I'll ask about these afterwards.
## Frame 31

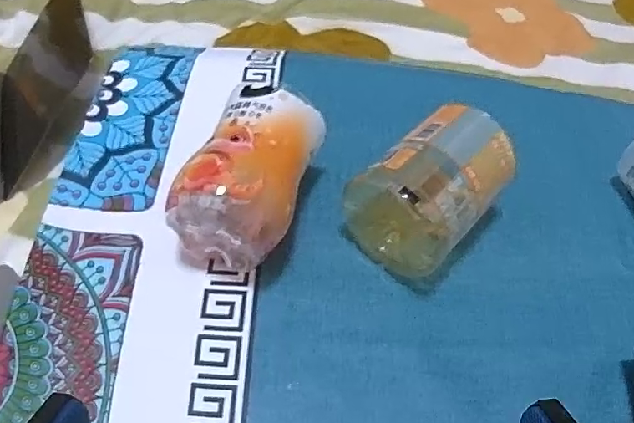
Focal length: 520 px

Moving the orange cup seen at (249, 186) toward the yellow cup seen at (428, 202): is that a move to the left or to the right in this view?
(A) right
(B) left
A
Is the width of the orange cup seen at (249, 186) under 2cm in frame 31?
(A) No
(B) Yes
A
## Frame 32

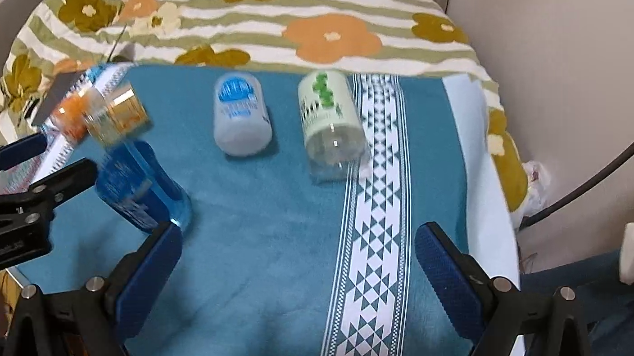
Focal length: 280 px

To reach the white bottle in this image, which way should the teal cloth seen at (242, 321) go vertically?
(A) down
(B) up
B
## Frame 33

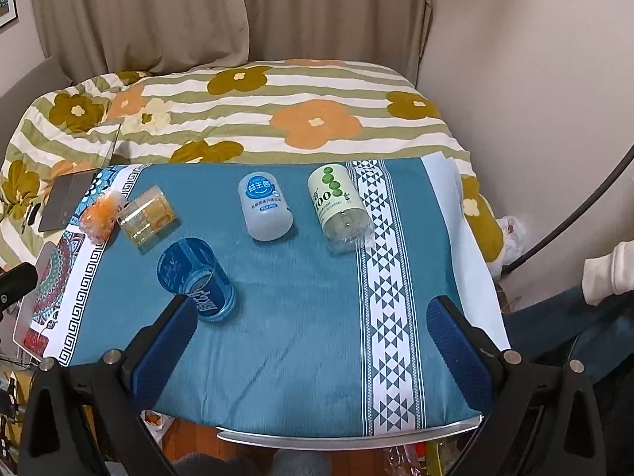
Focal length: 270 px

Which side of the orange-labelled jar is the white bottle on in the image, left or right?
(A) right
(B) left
A
